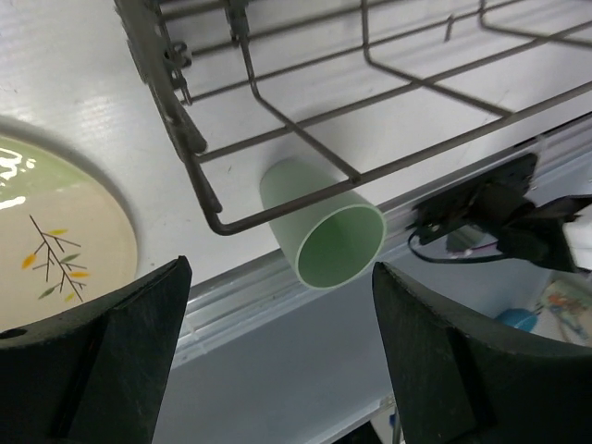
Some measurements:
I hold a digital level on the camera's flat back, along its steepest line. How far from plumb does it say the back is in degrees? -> 47
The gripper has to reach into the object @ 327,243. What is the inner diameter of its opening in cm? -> 7.2
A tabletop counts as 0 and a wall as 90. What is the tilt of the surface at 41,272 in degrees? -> 0
